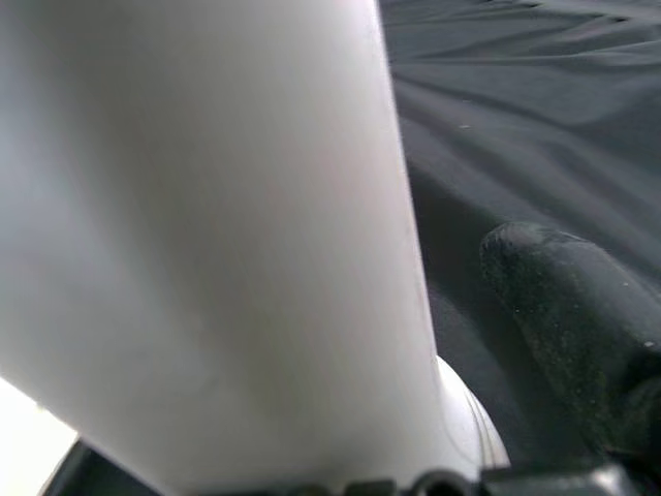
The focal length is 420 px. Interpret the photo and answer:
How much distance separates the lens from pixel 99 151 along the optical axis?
4.4 cm

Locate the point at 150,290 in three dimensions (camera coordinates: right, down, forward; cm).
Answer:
(-2.2, 0.6, 5.0)

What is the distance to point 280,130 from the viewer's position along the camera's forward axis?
0.048 m

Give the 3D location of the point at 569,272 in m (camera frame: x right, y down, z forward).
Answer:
(0.041, 0.005, 0.072)

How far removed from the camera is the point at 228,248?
5.0 cm

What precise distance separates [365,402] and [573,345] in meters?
0.035

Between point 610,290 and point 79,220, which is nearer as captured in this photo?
point 79,220

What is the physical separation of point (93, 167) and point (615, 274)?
0.079 meters

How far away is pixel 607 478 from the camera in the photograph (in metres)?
0.052

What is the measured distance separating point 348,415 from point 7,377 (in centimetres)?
4.9

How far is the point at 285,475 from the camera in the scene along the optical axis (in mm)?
69

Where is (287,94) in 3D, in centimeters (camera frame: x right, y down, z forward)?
(-0.5, -1.7, 4.7)

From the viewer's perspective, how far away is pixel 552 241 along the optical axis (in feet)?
0.265

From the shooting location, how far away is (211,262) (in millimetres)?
50

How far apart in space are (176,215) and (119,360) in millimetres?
22

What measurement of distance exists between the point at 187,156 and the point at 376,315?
1.34 inches

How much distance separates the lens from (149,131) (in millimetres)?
44

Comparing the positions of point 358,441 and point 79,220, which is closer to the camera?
point 79,220

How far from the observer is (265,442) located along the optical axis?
0.065 meters
